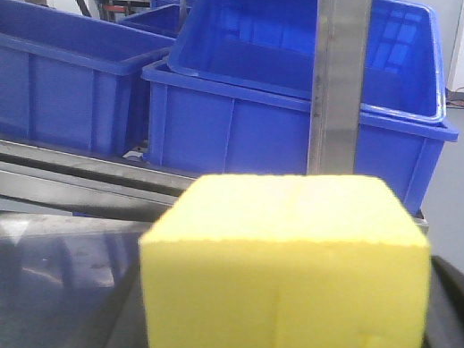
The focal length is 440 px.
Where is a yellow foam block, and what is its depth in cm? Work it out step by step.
Position in the image: (284, 284)
Edge pixels: (143, 285), (427, 285)
Span in the image = 427 − 143 = 284 px
Actual span ≈ 4.9 cm
Distance from the camera = focal length × actual span ÷ span in the image = 440 × 4.9 ÷ 284 = 7.6 cm
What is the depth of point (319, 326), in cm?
7.8
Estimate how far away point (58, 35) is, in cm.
90.5
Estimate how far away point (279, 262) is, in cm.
7.4
